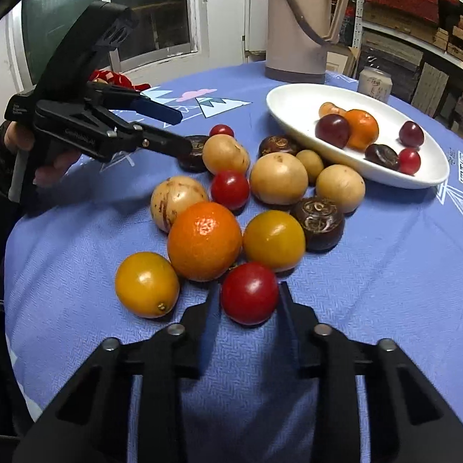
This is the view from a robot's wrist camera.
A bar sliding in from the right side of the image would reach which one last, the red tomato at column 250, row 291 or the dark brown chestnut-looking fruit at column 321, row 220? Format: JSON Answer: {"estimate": "the red tomato"}
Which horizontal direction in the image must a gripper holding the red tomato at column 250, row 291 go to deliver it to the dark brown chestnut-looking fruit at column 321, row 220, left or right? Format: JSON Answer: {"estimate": "right"}
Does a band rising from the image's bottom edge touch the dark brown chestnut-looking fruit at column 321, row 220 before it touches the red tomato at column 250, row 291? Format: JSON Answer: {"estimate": "no"}
